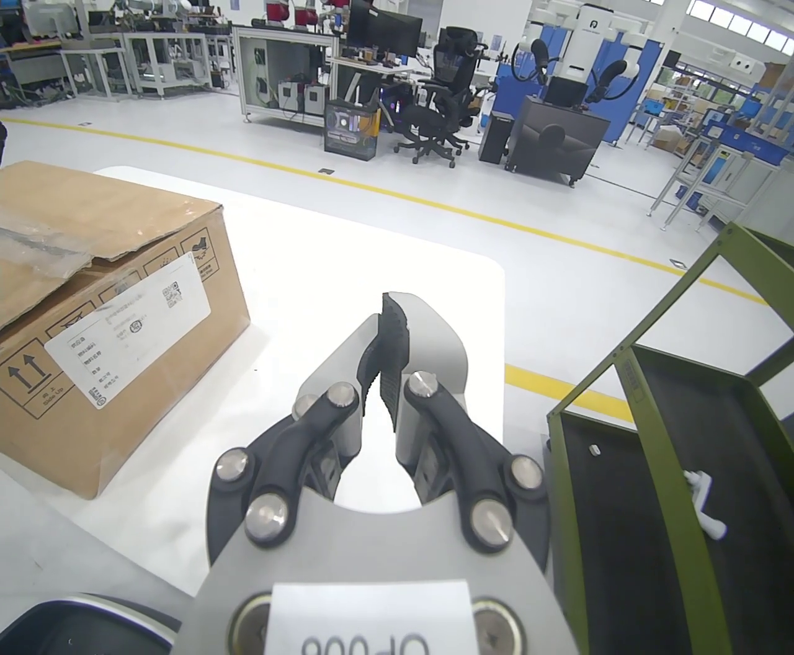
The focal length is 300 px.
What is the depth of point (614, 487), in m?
0.840
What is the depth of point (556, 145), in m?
2.973
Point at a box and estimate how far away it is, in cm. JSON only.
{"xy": [93, 322], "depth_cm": 20.4}
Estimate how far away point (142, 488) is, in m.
0.250
